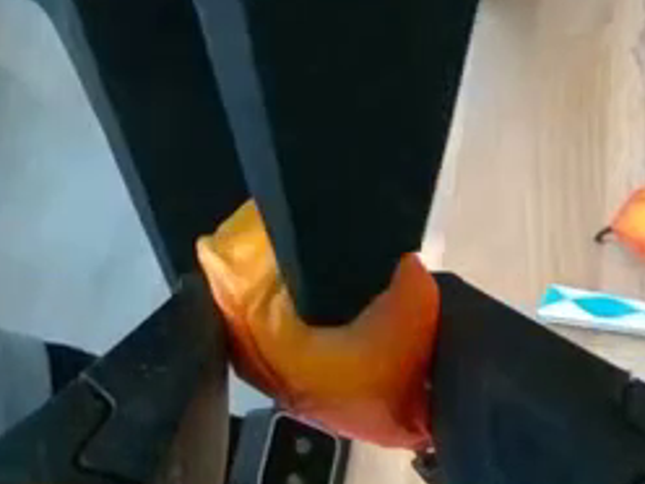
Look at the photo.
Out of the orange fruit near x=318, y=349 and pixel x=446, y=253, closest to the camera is the orange fruit near x=318, y=349.
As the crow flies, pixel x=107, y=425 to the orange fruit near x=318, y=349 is 0.032 m.
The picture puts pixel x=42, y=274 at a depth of 3.315 m.
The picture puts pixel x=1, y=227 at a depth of 3.742 m.
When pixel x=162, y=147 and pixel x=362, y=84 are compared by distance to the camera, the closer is pixel x=362, y=84.
